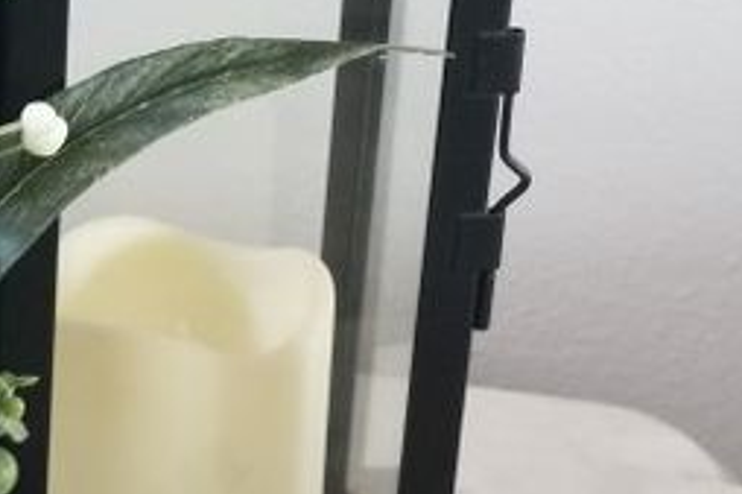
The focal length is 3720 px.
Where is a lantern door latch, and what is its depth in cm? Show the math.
Location: (492, 217)
Endpoints: (486, 331), (506, 24)
Size in the image = √((506 − 486)² + (331 − 24)²) = 308 px
True size ≈ 6.2 cm
Distance = focal length × true size ÷ size in the image = 3720 × 6.2 ÷ 308 = 74.9 cm
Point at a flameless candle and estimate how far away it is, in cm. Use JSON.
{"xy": [182, 463], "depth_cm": 78.4}
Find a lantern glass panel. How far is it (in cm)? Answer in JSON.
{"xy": [264, 171], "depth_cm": 78.0}
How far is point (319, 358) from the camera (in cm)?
78.7
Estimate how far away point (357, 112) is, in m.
0.784
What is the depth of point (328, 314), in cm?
78.8
